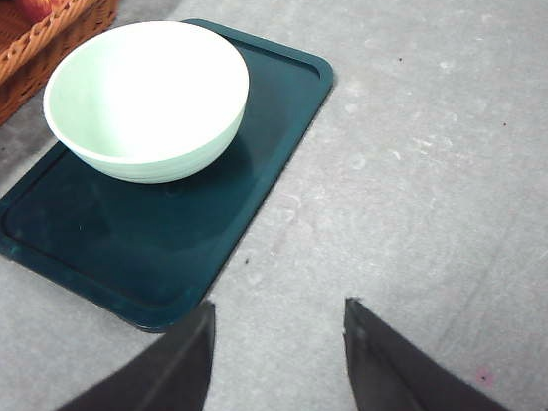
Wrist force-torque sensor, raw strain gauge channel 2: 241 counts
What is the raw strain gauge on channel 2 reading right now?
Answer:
Channel 2 of the strain gauge reads 241 counts.
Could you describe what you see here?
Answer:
A pale green bowl sits on a dark green tray, which rests on a grey, speckled surface. Part of a brown woven basket with something red in it shows in the top left corner. Two dark gripper fingers reach in from the bottom edge.
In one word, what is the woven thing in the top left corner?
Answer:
Basket
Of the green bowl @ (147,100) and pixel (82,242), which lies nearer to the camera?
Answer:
Pixel (82,242).
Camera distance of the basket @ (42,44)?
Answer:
About 337 mm.
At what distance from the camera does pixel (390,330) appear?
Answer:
About 104 mm.
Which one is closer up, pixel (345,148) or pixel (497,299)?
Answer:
Pixel (497,299).
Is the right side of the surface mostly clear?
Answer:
Yes, mostly clear.
